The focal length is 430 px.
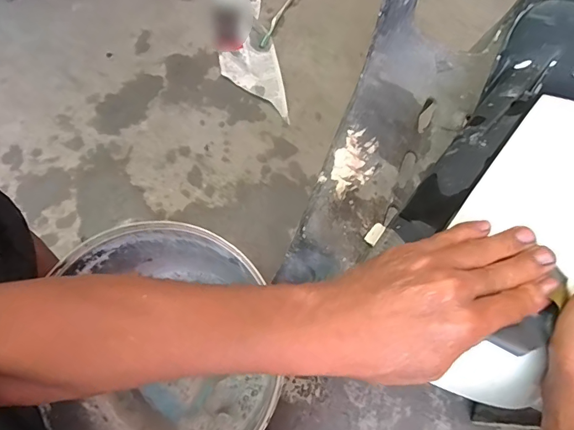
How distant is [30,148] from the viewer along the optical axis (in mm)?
898

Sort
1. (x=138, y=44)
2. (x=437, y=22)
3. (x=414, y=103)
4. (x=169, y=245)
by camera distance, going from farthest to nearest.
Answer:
(x=437, y=22), (x=138, y=44), (x=169, y=245), (x=414, y=103)

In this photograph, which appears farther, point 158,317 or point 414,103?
point 414,103

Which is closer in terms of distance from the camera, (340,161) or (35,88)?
(340,161)

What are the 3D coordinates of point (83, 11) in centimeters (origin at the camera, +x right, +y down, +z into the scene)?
(-48.9, -48.9, 102.2)

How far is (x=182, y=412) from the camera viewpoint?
0.62m

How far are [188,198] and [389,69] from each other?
506 mm

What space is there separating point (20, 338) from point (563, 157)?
0.42 metres

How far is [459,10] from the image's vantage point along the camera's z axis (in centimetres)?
123.2

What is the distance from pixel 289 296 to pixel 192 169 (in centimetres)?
66.5

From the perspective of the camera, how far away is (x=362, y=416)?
0.75 metres

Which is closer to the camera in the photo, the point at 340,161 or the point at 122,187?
the point at 340,161

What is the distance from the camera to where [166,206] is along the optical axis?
0.86 meters

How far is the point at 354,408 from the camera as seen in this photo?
75.9 centimetres

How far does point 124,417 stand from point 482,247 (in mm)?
558

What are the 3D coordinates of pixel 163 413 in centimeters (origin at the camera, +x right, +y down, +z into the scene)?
(-18.2, 29.3, 62.4)

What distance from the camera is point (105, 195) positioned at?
86.9 cm

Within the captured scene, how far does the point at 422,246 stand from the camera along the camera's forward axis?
0.30 meters

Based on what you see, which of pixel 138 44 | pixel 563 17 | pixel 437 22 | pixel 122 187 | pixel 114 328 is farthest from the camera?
pixel 437 22

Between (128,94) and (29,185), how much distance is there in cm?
29.1

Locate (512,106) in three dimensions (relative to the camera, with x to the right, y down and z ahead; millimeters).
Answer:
(204, -99, 401)

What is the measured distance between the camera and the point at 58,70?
95.3 cm

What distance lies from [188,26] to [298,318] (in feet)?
3.08
